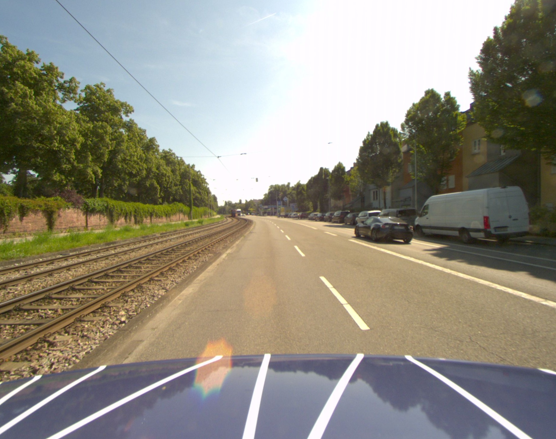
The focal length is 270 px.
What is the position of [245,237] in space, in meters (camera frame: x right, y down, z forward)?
(-2.23, 1.24, 18.62)

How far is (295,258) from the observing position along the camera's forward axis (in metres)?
9.98

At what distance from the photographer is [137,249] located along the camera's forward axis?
12313 millimetres

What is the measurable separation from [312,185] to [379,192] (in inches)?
1085

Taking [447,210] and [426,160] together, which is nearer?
[447,210]

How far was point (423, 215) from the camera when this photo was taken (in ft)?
58.1

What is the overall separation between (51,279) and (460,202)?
1719cm

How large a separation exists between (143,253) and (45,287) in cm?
549

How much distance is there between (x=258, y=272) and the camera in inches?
302

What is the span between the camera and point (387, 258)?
9274 millimetres

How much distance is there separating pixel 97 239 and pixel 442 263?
1518 centimetres

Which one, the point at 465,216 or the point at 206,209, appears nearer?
the point at 465,216

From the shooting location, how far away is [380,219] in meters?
24.9

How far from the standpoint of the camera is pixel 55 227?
19.5m

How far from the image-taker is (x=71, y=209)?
21296mm

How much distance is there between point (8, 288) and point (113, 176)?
31461mm

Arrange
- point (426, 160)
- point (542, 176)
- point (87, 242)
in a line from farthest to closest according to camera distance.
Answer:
point (426, 160), point (542, 176), point (87, 242)

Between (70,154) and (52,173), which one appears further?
(70,154)

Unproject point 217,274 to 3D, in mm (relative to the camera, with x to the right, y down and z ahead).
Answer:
(-1717, 1547, 7668)

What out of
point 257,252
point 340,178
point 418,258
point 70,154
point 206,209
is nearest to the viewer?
point 418,258

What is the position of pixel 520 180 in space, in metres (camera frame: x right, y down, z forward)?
(16.01, -2.57, 18.77)

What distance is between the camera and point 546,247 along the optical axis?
1220 centimetres

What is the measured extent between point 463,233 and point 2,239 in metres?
25.3
